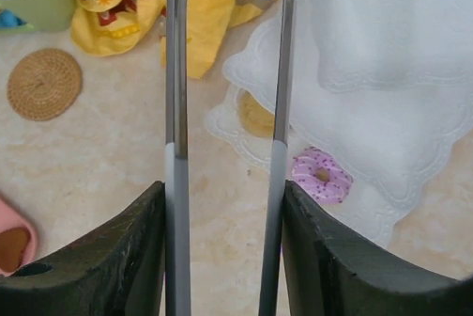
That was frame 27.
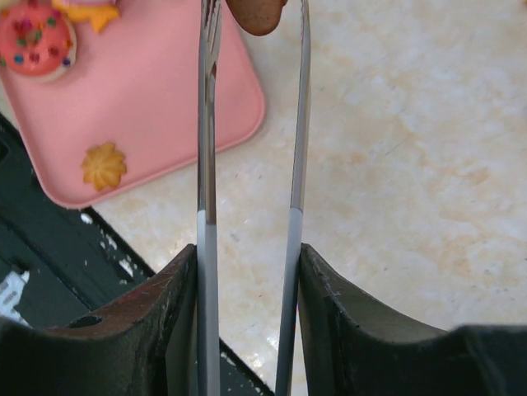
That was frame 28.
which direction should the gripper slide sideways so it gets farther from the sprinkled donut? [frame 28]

right

